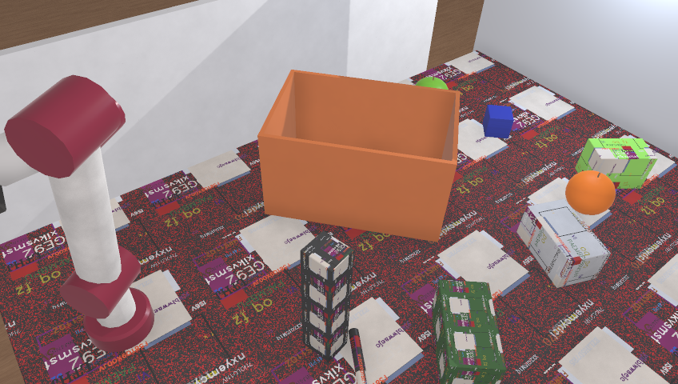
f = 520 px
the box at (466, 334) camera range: 67cm
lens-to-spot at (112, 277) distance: 64cm
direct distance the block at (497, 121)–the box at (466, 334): 53cm
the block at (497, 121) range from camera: 106cm
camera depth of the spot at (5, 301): 76cm
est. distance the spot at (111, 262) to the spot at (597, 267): 69cm
